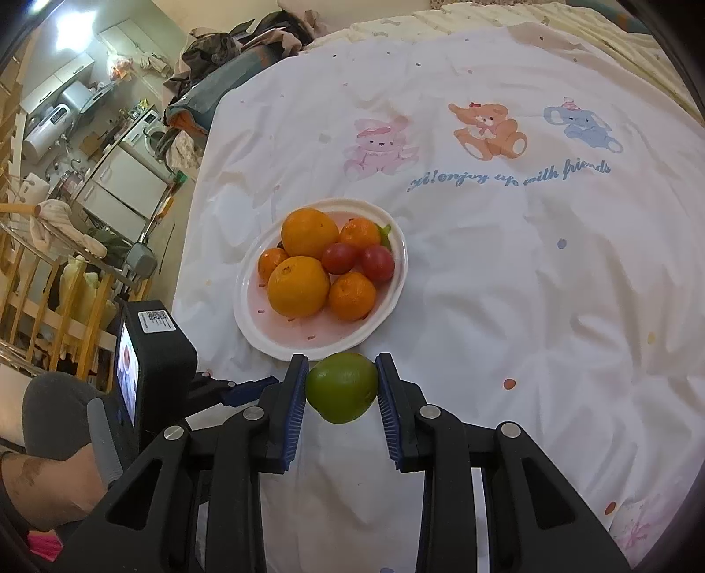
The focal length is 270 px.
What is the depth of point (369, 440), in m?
0.194
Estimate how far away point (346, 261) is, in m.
0.252
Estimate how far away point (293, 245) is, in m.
0.278
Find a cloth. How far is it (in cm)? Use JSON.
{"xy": [556, 259], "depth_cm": 18.7}
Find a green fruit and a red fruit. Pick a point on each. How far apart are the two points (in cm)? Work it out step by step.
Green fruit: pixel (341, 385), depth ≈ 10.4 cm
Red fruit: pixel (375, 261), depth ≈ 24.4 cm
Offset across the image ≈ 7.2 cm
Depth offset = 24.4 - 10.4 = 14.0 cm
Total distance = sqrt(offset across the image^2 + depth offset^2) = sqrt(7.2^2 + 14.0^2) = 15.7 cm
